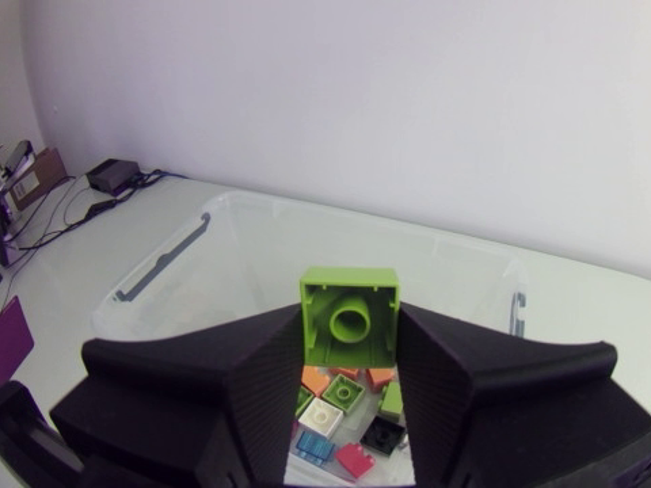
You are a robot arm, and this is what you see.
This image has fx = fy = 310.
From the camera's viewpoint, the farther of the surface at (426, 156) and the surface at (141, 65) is the surface at (141, 65).
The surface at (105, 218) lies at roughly 657 millimetres from the camera.
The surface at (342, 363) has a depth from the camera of 103 millimetres.
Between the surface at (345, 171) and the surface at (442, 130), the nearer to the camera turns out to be the surface at (442, 130).
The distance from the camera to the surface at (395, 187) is 504 millimetres.
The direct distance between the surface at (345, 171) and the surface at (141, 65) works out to 614 millimetres.
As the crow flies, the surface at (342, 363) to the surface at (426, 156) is 411 millimetres.
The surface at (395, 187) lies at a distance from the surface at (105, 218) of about 715 millimetres.
